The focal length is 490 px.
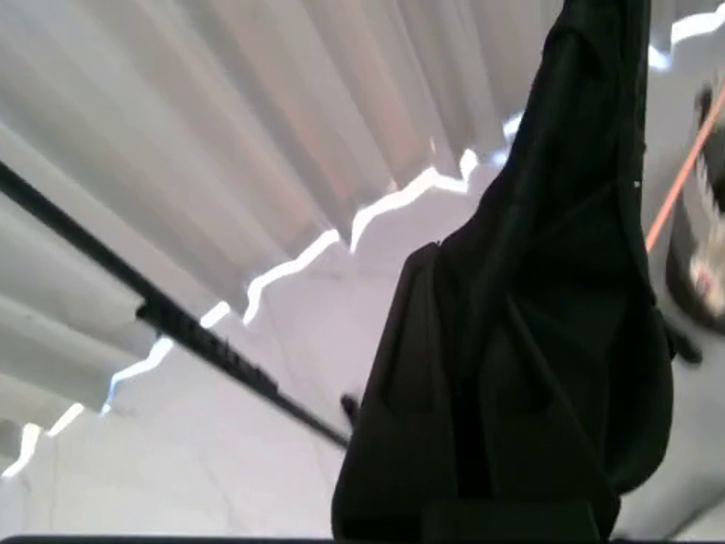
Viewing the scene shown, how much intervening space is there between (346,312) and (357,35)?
2.396 feet

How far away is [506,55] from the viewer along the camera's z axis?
4.486 ft

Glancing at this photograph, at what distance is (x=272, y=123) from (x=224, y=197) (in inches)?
9.60

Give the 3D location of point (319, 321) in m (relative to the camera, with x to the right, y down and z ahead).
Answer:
(-0.120, 0.144, 1.449)

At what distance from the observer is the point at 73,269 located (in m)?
1.317

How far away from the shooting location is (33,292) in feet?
4.249

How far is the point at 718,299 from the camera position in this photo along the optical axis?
26.49 inches

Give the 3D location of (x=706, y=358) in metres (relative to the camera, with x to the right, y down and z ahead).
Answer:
(0.739, 0.187, 0.986)

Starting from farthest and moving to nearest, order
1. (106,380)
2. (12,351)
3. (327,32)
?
(106,380)
(12,351)
(327,32)

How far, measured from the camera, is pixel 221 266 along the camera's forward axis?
147.3cm

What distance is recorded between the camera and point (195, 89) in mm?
1110

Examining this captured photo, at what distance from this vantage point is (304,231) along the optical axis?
1.525 meters

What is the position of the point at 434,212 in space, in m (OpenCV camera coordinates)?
(0.227, -0.185, 1.515)

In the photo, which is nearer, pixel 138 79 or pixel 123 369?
pixel 138 79

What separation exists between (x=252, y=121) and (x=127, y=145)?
282mm

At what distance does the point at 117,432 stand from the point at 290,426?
56.8cm

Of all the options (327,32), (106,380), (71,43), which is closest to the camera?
(71,43)

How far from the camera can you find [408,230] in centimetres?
151.4

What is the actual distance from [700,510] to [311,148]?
1.195 metres

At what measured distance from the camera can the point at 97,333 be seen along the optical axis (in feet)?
4.804

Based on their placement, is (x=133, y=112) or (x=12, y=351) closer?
(x=133, y=112)

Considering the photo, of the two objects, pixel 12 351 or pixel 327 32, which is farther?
pixel 12 351

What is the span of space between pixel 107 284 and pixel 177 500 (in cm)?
60.2
